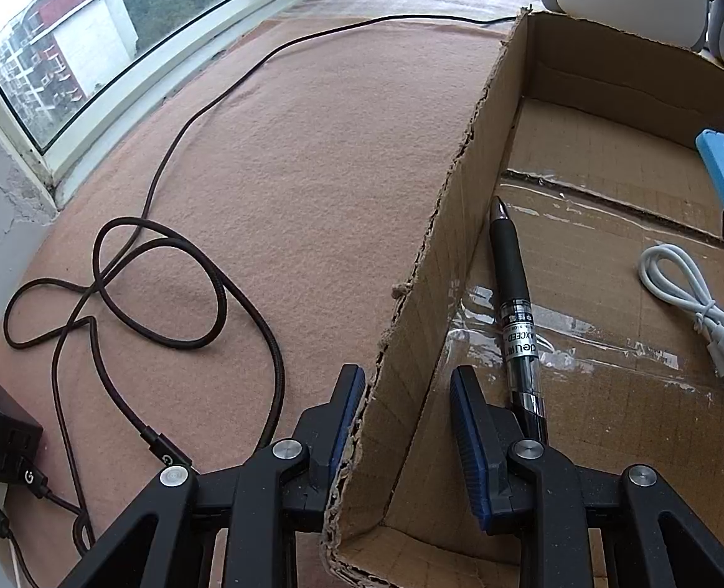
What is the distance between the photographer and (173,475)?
0.071m

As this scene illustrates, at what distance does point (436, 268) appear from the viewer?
0.102 metres

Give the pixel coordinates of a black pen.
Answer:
(515, 305)

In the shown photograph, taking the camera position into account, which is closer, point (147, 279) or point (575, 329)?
point (575, 329)

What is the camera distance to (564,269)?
14.4 cm

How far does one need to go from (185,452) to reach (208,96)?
0.266m

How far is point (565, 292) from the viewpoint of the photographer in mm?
139

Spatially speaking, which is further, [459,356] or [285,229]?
[285,229]

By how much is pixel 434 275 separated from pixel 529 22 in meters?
0.175

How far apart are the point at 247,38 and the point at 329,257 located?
0.311m

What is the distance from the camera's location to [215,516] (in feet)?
0.224

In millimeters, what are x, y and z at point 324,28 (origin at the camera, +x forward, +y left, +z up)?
(302, 44, 252)

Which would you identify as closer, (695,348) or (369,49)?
(695,348)

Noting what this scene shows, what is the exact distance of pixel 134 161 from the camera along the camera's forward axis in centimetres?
24.0

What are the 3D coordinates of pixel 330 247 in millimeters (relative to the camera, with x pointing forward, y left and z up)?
(173, 14, 21)

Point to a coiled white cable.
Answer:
(698, 312)

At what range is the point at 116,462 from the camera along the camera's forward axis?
0.450 ft

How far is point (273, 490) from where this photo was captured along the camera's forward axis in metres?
0.069

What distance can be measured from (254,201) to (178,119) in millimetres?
140
